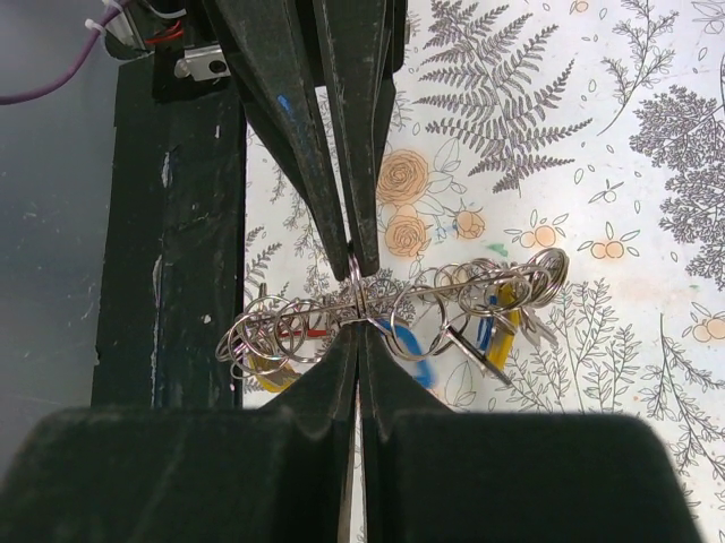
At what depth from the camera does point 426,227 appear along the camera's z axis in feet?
0.91

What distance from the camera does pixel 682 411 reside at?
21.7 centimetres

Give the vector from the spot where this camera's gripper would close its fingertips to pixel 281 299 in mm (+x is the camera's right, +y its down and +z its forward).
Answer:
(-51, -4, 138)

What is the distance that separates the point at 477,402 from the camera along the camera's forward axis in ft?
0.81

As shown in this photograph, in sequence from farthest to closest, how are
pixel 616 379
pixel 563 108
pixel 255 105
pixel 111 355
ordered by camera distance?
pixel 111 355 → pixel 563 108 → pixel 616 379 → pixel 255 105

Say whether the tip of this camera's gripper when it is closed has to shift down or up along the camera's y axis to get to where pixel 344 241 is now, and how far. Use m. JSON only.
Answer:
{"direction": "up", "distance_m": 0.029}

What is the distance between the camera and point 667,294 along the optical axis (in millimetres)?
230

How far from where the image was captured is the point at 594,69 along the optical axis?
0.27 meters

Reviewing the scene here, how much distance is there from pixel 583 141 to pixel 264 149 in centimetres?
21.5

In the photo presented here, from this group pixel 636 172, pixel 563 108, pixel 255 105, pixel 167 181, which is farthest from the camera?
pixel 167 181

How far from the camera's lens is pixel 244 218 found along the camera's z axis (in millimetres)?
322

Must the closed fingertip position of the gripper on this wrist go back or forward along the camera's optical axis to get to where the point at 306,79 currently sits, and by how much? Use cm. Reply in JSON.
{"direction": "back", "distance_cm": 4.0}

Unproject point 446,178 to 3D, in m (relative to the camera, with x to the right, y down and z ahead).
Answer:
(0.053, -0.062, 0.282)

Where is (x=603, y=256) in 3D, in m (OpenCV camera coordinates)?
(0.133, -0.011, 0.244)

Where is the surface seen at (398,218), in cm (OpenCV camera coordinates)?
(2.2, -3.7, 28.5)

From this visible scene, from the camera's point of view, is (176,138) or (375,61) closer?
(375,61)

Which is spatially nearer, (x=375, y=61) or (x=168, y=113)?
(x=375, y=61)

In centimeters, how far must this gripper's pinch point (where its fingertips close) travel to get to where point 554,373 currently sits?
14.1

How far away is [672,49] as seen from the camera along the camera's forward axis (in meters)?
0.26

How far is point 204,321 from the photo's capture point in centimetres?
31.2

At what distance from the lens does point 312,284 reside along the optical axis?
11.48 inches

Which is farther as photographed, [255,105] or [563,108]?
[563,108]

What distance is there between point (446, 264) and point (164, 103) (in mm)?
278

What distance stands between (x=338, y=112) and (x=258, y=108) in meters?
0.05

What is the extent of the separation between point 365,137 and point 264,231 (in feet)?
0.69

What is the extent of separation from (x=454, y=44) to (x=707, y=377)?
25.0 cm

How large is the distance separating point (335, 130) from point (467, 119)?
0.20 meters
